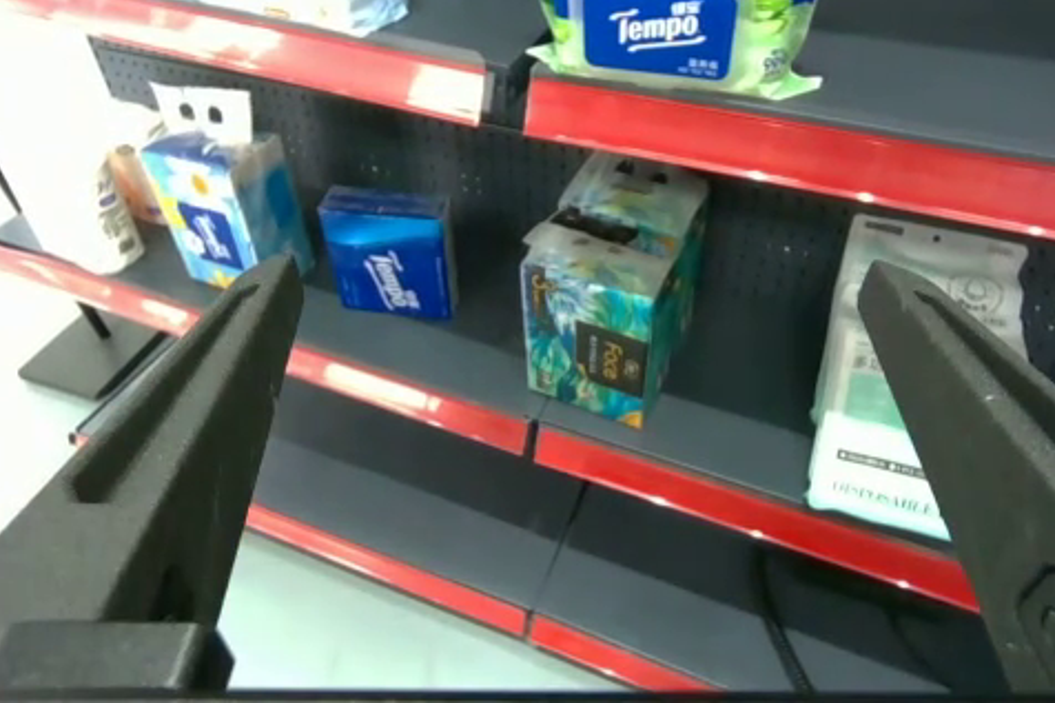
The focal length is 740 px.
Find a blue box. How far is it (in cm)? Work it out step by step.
Position in the image: (386, 227)
Edges: (329, 246), (453, 259)
Size in the image = √((453 - 329)² + (259 - 246)²) = 125 px
True size ≈ 14.1 cm
Distance = focal length × true size / size in the image = 740 × 14.1 / 125 = 83.5 cm
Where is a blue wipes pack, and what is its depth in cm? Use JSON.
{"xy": [677, 7], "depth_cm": 43.8}
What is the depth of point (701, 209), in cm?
73.1
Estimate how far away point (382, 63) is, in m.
0.532
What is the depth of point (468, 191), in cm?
95.8
